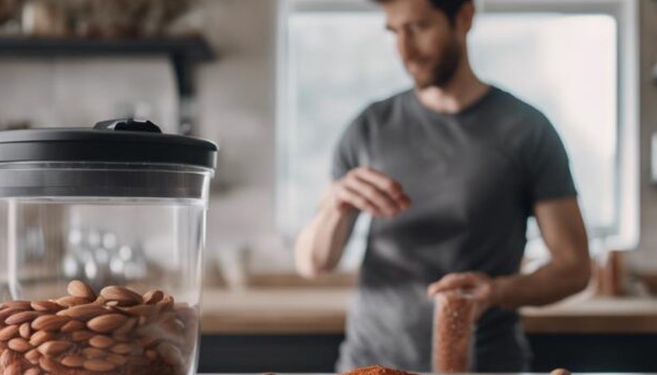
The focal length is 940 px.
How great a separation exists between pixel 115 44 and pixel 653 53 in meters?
1.86

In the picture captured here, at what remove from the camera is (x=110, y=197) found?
3.14 feet

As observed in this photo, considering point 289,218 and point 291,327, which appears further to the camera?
point 289,218

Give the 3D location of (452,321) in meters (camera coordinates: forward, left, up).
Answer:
(1.38, -0.18, -0.20)

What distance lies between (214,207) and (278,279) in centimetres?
34

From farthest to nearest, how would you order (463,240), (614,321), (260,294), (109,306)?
(260,294), (614,321), (463,240), (109,306)

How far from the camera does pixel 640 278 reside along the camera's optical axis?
3249 mm

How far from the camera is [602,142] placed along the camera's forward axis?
3.35 m

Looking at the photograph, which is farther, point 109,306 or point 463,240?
point 463,240

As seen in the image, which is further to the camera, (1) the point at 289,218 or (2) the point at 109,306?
(1) the point at 289,218

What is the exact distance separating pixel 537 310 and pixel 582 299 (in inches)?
18.1

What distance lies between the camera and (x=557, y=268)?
5.97 feet

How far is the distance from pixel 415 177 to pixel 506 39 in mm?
1644

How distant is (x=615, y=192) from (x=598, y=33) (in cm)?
58

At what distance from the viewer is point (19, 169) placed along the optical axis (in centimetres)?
95

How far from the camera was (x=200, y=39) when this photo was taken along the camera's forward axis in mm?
3069

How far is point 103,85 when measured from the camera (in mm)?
3355

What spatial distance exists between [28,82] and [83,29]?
1.18 ft

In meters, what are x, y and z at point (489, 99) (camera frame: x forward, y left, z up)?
(1.90, -0.33, 0.18)

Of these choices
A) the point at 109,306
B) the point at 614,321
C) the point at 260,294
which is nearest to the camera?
the point at 109,306

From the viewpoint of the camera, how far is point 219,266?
11.0 feet

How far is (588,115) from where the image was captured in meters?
3.36

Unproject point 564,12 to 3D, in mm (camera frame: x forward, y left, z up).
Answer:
(3366, -857, 636)
